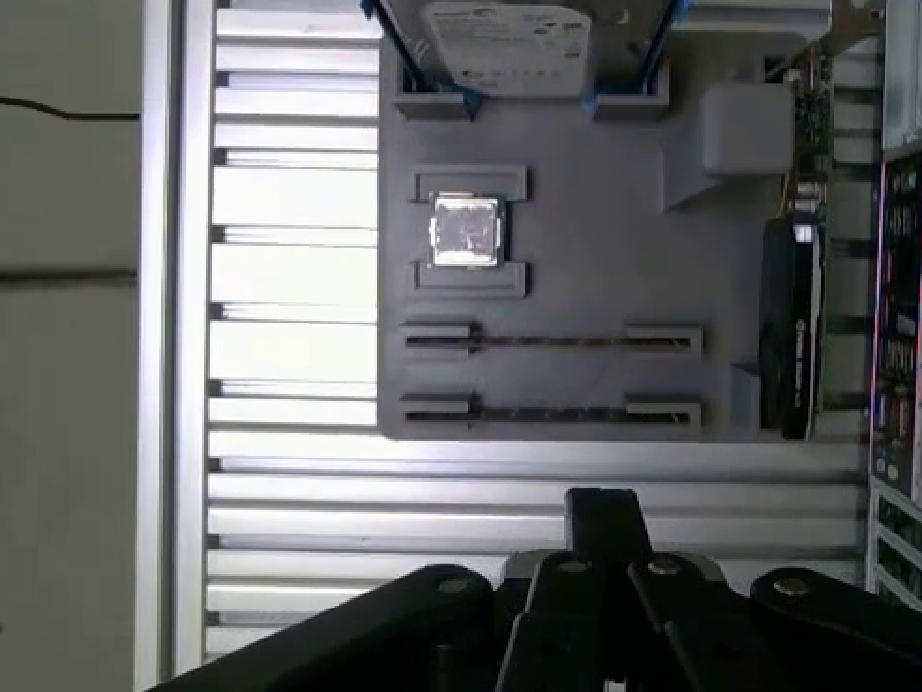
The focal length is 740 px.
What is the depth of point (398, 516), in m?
0.378
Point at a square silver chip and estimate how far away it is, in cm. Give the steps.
Location: (467, 220)
Opposite edges: (430, 231), (503, 231)
Span in pixels = 503 − 430 = 73 px
Actual span ≈ 3.5 cm
Distance from the camera = focal length × actual span / span in pixels = 740 × 3.5 / 73 = 35.5 cm
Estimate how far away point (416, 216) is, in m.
0.367
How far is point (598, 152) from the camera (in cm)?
37.0
